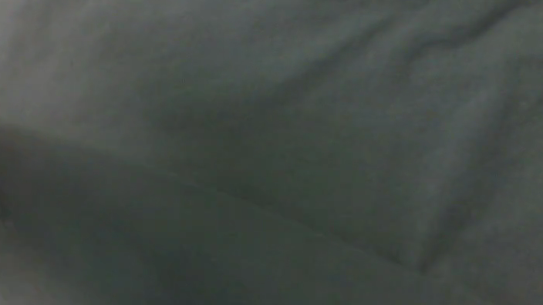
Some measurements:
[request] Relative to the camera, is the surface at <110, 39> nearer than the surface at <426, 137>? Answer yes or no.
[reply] no
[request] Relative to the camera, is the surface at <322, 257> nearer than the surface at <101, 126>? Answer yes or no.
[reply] yes
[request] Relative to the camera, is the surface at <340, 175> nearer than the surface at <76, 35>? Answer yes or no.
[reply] yes
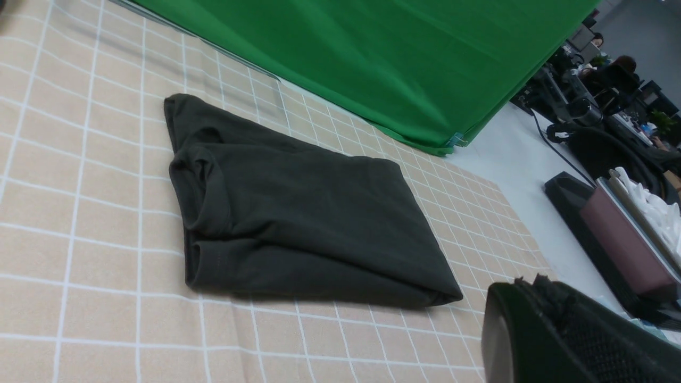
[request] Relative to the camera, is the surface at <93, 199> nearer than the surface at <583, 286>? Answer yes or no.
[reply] yes
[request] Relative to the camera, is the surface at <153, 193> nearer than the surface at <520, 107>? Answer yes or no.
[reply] yes
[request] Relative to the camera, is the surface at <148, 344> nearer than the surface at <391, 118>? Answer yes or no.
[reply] yes
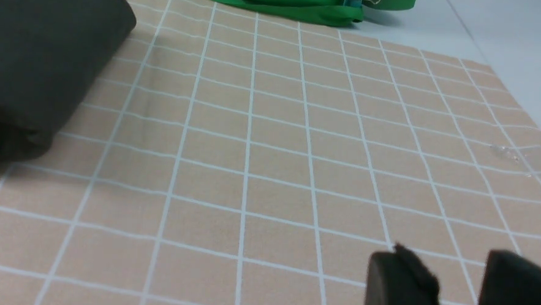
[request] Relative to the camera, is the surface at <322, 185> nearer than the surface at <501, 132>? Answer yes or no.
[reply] yes
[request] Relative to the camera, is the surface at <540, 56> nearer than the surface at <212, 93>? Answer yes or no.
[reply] no
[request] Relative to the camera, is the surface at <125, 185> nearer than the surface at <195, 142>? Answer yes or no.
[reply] yes
